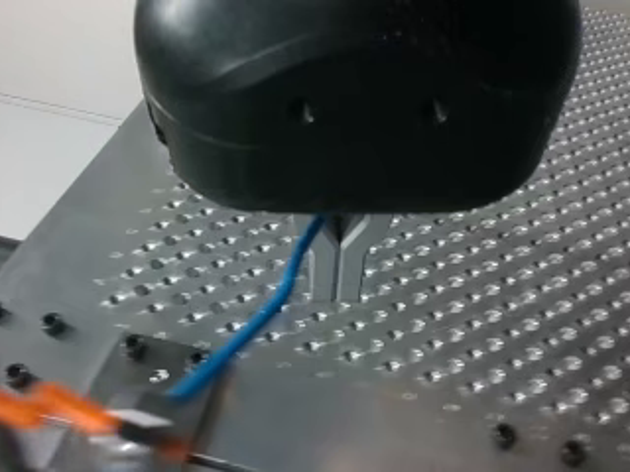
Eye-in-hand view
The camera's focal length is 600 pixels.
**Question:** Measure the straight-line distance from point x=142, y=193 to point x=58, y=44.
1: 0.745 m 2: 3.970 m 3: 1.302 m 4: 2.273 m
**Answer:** 3: 1.302 m

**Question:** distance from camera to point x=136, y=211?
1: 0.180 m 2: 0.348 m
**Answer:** 2: 0.348 m

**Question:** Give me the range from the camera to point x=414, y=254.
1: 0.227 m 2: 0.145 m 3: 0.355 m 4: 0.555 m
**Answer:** 3: 0.355 m

